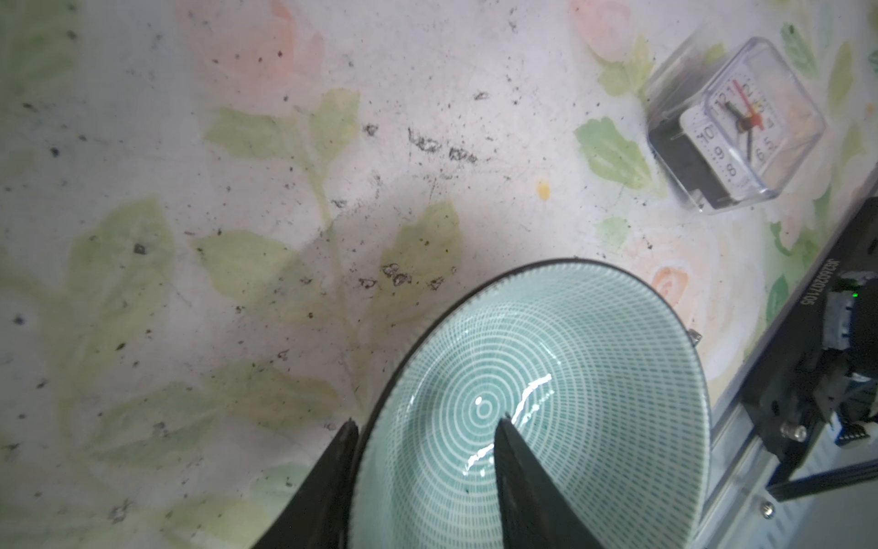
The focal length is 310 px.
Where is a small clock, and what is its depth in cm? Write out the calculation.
Position in the image: (736, 128)
Endpoints: (703, 87), (782, 187)
Span in the image = √((782 − 703)² + (187 − 87)²) = 127 px
Actual span ≈ 6.0 cm
Depth = focal length × actual span ÷ span in the image = 310 × 6.0 ÷ 127 = 14.6 cm
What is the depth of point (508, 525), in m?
0.085
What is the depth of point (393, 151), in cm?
12.3
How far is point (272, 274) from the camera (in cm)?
11.1
